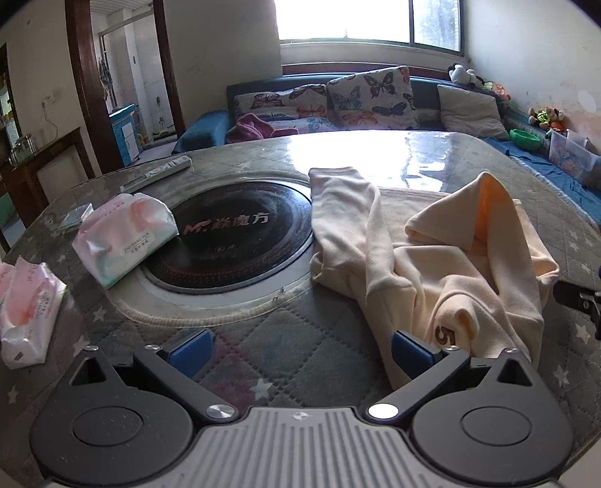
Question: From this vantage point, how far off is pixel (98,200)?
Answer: 464mm

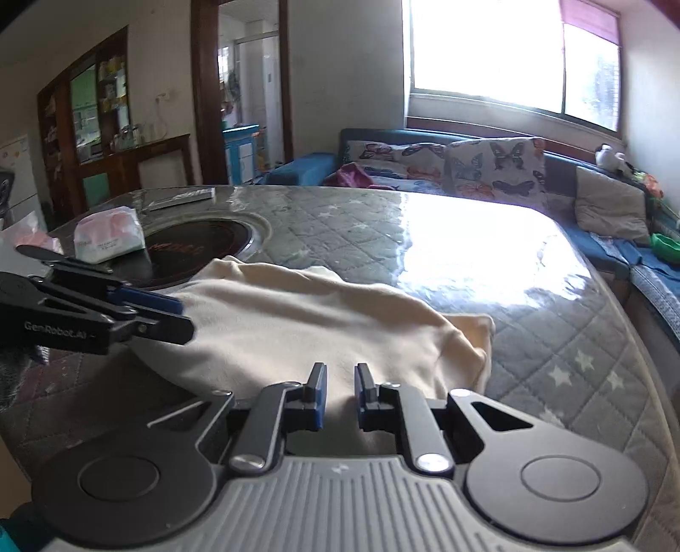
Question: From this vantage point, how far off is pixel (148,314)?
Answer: 167mm

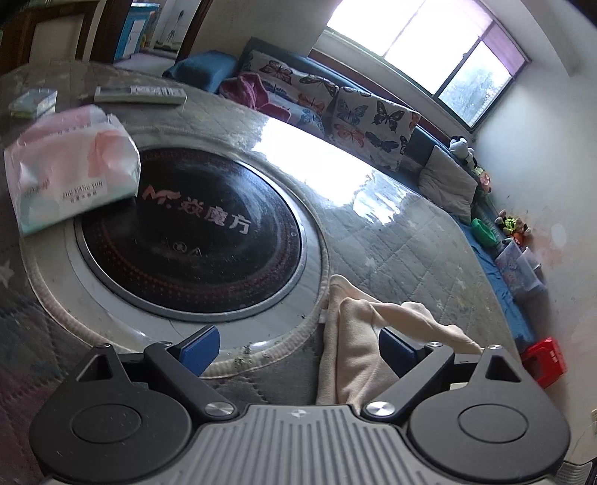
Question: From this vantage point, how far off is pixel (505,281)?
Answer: 1639mm

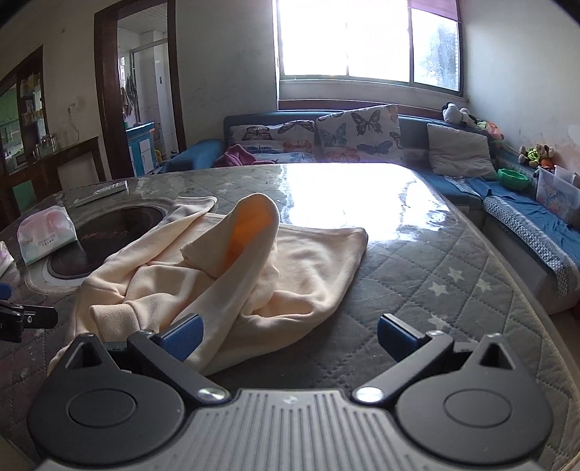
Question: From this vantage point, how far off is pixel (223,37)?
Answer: 1529mm

